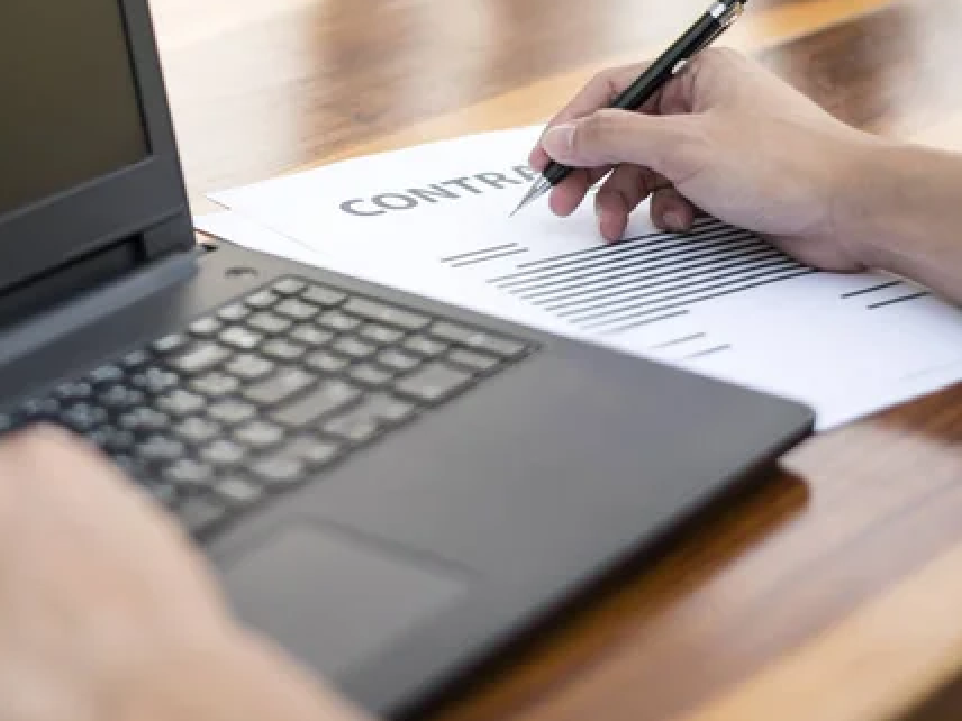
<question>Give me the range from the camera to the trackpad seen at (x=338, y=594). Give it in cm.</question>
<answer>76.0 centimeters.</answer>
